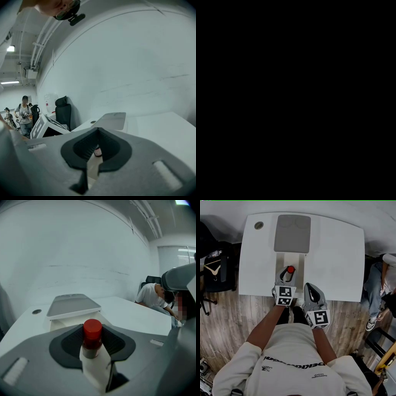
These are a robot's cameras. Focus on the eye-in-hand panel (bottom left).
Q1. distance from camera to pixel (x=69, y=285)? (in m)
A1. 0.444 m.

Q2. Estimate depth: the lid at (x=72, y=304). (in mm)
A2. 229 mm.

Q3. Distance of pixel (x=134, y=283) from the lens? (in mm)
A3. 985 mm.

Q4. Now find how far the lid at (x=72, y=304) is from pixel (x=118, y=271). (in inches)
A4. 27.9 in.

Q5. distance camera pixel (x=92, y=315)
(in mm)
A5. 213 mm.

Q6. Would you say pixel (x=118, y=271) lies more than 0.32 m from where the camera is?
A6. Yes.

